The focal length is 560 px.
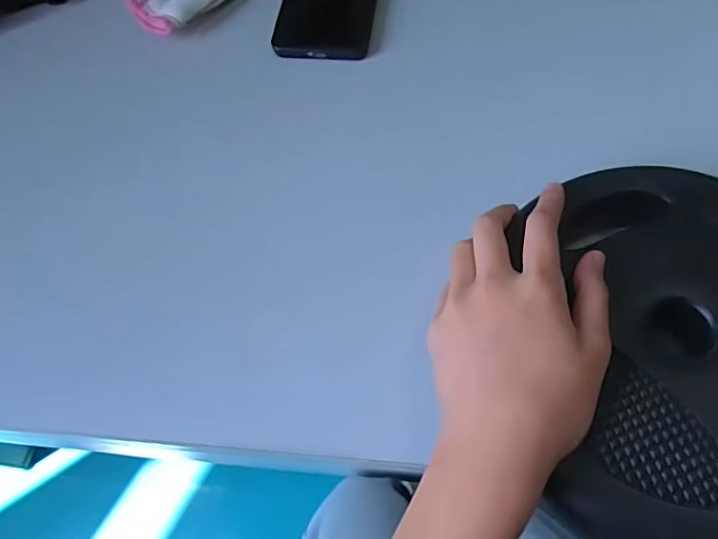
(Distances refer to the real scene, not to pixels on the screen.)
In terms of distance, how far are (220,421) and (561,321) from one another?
1441 mm

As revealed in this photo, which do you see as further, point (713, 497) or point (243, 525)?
point (243, 525)

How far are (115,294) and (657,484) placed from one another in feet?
4.049

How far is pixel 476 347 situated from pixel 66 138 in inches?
39.88

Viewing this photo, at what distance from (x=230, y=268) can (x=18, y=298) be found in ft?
1.436

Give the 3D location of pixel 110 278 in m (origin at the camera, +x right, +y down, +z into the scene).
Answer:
(-0.513, 0.014, 1.276)

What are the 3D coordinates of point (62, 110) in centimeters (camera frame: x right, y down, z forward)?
(-48.6, -26.8, 100.3)

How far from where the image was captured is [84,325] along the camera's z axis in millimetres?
1347

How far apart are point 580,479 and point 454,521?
2.55 inches

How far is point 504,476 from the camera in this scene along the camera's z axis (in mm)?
217

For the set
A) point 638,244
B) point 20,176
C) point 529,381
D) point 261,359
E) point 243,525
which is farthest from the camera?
point 261,359

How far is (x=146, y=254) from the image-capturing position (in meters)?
1.314

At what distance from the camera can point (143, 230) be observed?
1327 mm

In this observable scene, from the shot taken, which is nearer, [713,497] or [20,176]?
[713,497]

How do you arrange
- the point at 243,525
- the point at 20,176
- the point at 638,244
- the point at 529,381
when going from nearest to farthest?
the point at 529,381
the point at 638,244
the point at 20,176
the point at 243,525

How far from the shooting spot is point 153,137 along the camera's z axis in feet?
3.989

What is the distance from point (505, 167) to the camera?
3.114 ft

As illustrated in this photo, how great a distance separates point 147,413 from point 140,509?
510mm

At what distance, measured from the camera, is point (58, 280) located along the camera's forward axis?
121.0cm

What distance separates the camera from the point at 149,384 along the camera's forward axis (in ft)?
4.956

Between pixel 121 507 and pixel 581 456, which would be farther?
pixel 121 507

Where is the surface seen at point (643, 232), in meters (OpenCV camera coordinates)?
(0.156, -0.020, 0.287)

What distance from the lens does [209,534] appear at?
1089 millimetres
